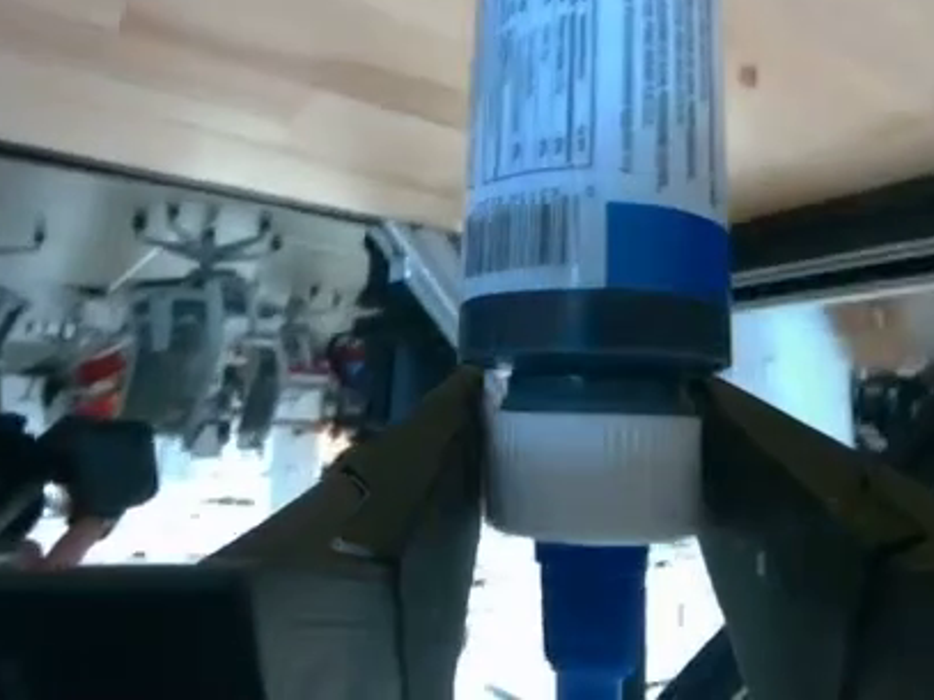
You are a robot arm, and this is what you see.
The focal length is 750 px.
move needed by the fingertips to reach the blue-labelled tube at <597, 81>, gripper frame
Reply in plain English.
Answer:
Looks like 0.2 centimetres to the left, 4.7 centimetres up and 0.3 centimetres back.
